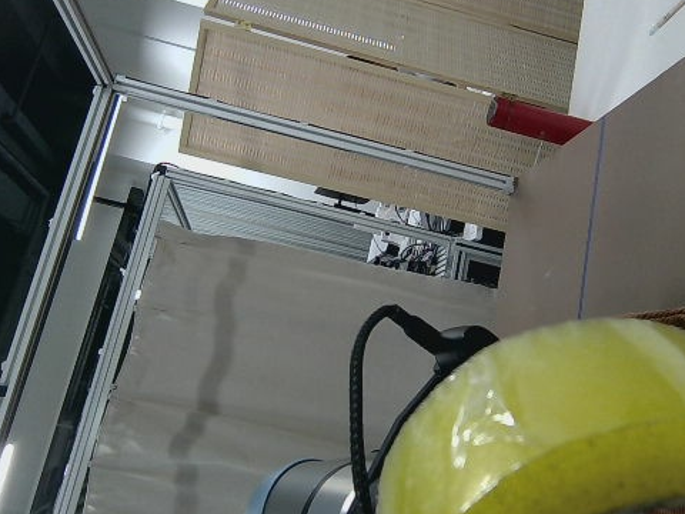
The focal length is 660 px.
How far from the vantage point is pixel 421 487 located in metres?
0.17

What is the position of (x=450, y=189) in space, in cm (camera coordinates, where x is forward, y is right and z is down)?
(199.6, 32.9, -20.7)

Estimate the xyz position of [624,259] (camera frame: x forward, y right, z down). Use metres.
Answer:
(0.935, 0.404, 0.003)

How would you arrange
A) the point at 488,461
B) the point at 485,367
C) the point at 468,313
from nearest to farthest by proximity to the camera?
the point at 488,461 → the point at 485,367 → the point at 468,313

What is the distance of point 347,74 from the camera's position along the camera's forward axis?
6.290 feet

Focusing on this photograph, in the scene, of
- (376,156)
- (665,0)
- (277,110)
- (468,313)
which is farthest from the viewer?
(468,313)

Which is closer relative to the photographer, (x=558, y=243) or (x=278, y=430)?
(x=558, y=243)

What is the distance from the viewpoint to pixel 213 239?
202.6 cm

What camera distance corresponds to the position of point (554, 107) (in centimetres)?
200.2

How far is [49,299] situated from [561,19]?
1799 mm

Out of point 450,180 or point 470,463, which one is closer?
point 470,463

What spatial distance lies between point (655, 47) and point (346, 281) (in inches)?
44.07

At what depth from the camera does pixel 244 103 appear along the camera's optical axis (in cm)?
190.0

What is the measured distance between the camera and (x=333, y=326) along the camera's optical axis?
2.00 m

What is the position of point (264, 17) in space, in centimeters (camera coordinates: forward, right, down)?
(194.2, -23.2, -71.4)

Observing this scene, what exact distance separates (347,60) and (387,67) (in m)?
0.13

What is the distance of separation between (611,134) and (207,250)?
1.29 m

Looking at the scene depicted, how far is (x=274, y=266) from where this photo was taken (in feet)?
6.64

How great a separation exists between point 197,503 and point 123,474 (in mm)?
221

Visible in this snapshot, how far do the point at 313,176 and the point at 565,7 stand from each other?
107.4cm

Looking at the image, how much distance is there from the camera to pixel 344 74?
6.287 feet

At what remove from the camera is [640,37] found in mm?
1244

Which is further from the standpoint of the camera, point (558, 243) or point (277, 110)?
point (277, 110)
